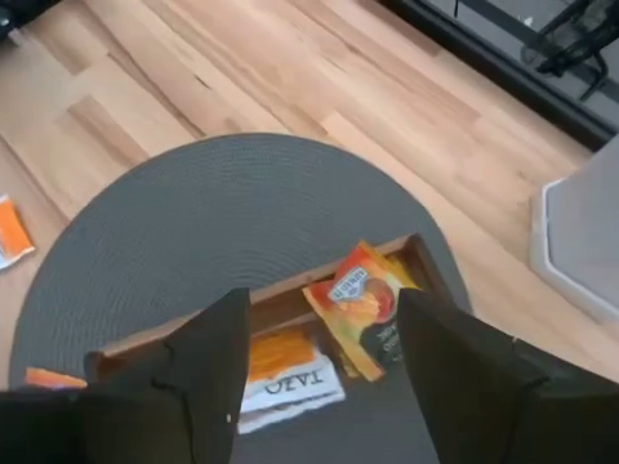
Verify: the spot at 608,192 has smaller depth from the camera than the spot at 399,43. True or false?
True

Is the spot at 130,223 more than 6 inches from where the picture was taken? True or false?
True

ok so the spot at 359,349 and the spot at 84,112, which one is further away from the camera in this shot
The spot at 84,112

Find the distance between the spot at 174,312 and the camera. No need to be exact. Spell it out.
Thirteen inches

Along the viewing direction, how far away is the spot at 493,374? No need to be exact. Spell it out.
Three inches

